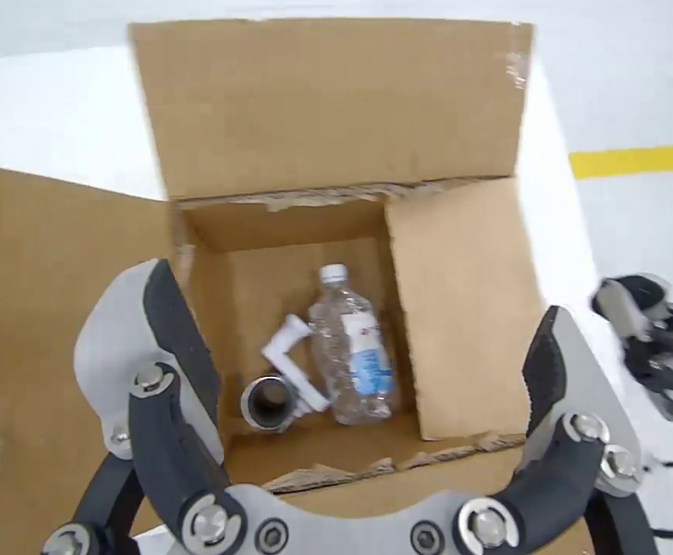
1. Depth to the white pipe fitting at (x=278, y=349), please.
Roughly 40.6 cm from the viewpoint.
2. Can you tell how far the spot at (x=520, y=232) is from the camera?
The camera is 33.3 cm from the spot at (x=520, y=232).
3. The dark metal cylinder at (x=267, y=405) — depth?
Estimated at 39.6 cm.
4. So how far away from us is the spot at (x=354, y=277) in this picture?
45.8 cm.
5. Hey, which is nearer the camera, the spot at (x=368, y=279) or the spot at (x=555, y=378)?
Going with the spot at (x=555, y=378).
